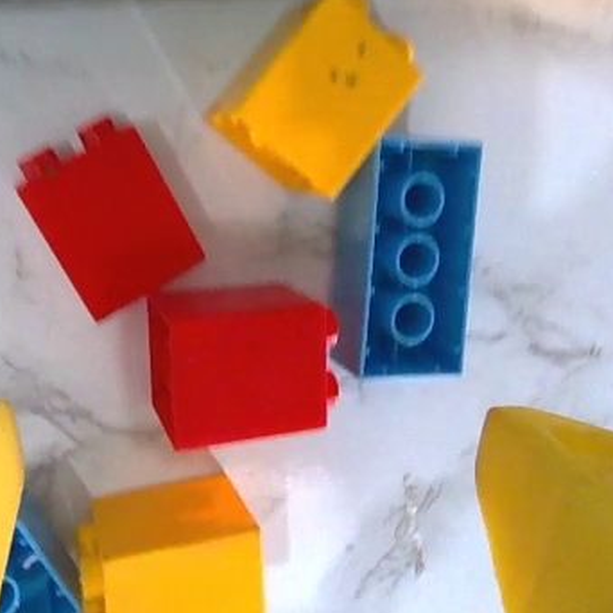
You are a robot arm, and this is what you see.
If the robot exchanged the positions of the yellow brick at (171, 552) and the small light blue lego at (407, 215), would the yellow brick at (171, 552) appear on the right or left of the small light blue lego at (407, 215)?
right

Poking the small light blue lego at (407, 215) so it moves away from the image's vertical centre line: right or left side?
left

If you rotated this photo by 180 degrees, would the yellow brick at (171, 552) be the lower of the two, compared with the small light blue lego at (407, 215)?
no

